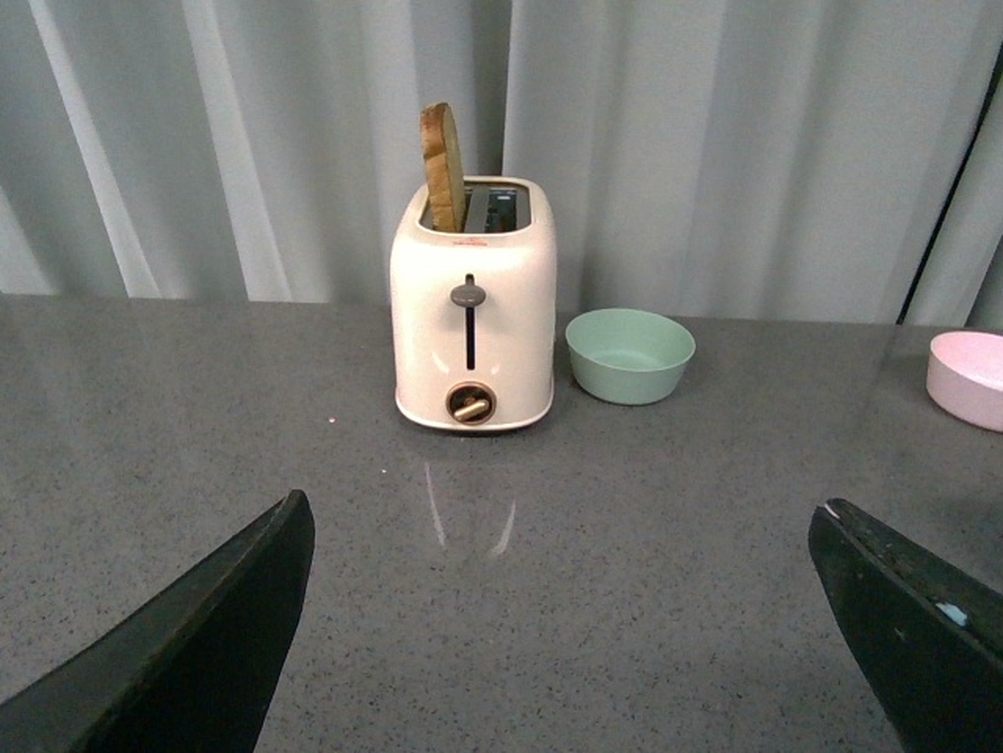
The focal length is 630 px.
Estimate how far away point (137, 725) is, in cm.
6.0
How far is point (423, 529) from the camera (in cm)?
43.6
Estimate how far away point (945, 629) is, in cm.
7.3
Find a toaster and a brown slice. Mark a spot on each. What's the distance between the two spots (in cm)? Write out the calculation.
Toaster: pixel (472, 291), depth ≈ 43.3 cm
Brown slice: pixel (441, 145), depth ≈ 47.6 cm
Offset in the image plane ≈ 12.1 cm
Depth offset = 47.6 − 43.3 = 4.3 cm
Straight-line distance = √(offset in the image plane² + depth offset²) = √(12.1² + 4.3²) = 12.8 cm
